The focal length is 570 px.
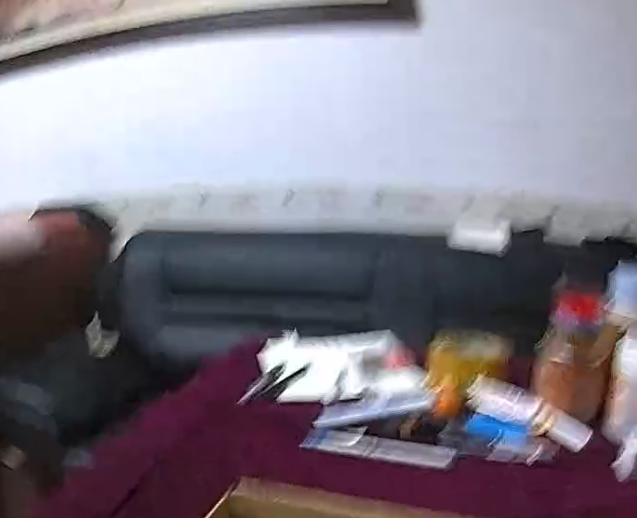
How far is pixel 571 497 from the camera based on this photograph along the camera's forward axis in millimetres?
455

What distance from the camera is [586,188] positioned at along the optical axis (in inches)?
70.61

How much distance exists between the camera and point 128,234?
6.521 ft

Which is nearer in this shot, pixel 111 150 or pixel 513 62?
pixel 513 62

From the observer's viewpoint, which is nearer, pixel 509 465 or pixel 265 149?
pixel 509 465

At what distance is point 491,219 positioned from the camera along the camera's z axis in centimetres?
184.7

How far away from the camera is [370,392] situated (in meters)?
0.639

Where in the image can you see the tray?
(378, 511)

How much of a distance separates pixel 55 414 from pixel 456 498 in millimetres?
1086

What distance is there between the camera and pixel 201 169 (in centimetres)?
194.1

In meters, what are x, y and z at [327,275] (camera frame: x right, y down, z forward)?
(0.027, 0.048, 1.678)

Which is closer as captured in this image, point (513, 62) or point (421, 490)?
point (421, 490)

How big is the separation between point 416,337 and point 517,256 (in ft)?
1.360

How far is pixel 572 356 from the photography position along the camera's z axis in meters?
0.600

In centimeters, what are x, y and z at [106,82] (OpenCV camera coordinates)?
(-71.4, -68.0, 193.6)

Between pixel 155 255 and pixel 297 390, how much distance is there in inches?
47.24

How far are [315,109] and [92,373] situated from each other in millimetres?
1108

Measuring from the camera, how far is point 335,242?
5.708ft
